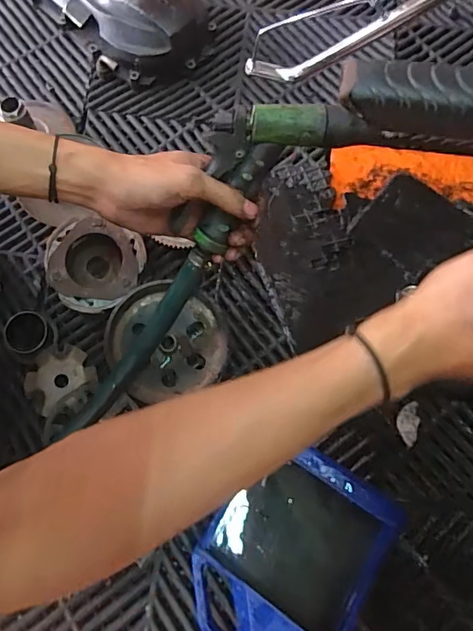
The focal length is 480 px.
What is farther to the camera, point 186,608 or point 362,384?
point 186,608

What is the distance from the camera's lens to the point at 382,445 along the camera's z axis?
55.0cm

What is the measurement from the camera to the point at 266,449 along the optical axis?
28.1cm

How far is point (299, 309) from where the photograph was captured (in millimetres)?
565

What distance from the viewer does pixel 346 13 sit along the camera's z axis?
0.669 m

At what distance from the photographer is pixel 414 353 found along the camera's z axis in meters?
0.299

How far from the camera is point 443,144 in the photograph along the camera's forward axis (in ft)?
2.072

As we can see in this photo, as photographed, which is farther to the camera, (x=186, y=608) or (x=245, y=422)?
(x=186, y=608)

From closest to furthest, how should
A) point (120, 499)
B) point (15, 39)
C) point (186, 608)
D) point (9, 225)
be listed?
point (120, 499) → point (186, 608) → point (9, 225) → point (15, 39)

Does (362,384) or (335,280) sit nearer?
(362,384)

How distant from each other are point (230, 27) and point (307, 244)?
1.107 ft

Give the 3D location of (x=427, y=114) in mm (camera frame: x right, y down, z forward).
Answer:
(83, -90, 223)

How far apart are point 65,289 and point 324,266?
0.977ft

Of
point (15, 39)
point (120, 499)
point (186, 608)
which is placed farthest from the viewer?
point (15, 39)

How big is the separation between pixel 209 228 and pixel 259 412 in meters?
0.176

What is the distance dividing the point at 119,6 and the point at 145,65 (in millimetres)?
77

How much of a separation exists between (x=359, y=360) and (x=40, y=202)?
422 millimetres

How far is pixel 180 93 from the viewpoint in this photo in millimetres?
623

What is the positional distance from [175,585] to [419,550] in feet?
0.785

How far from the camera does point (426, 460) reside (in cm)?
55.6

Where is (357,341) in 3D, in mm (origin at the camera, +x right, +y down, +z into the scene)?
(69, 13, 303)

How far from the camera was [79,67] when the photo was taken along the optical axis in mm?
622

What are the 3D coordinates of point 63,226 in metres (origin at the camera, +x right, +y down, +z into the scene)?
(-0.201, -0.105, 0.533)
